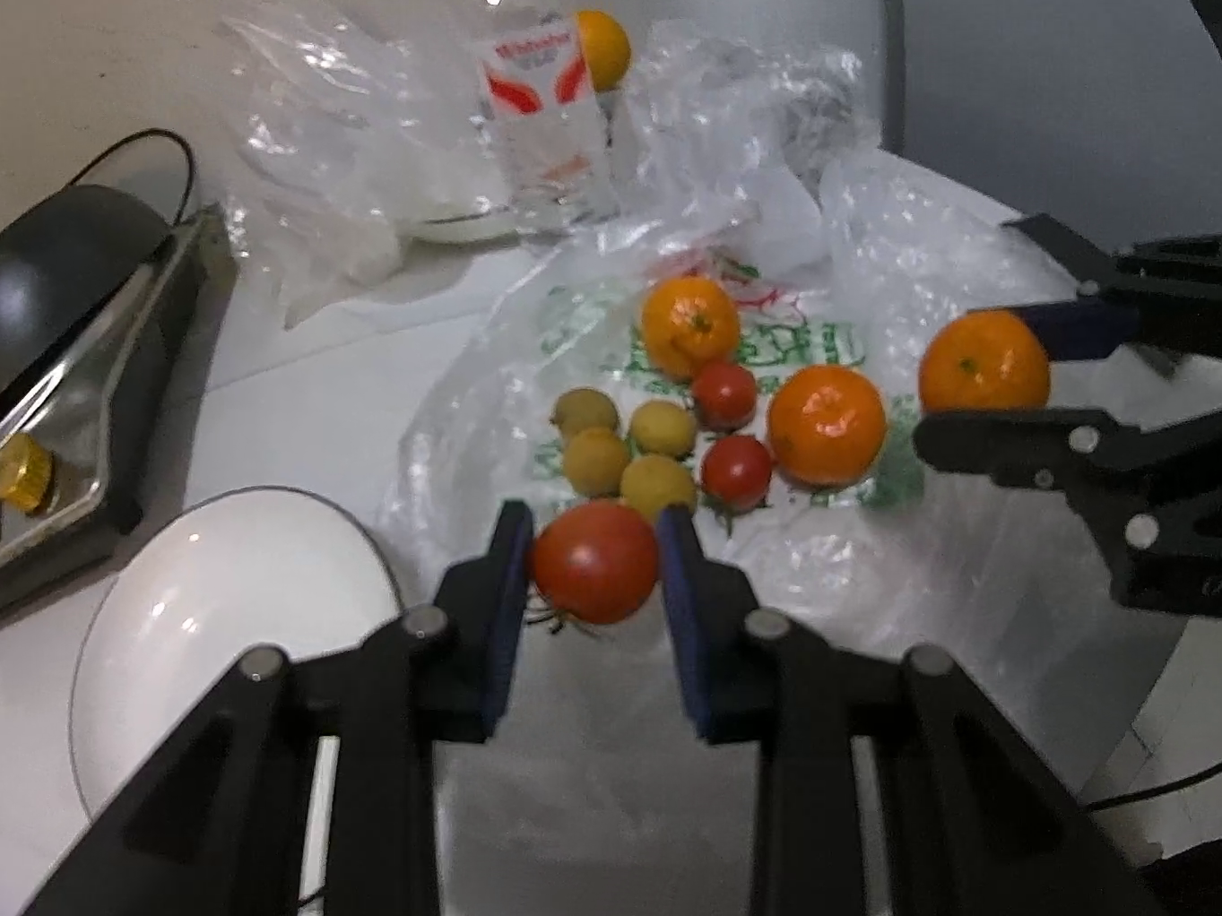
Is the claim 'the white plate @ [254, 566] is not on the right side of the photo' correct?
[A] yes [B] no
A
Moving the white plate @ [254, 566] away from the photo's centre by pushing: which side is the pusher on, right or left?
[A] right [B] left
A
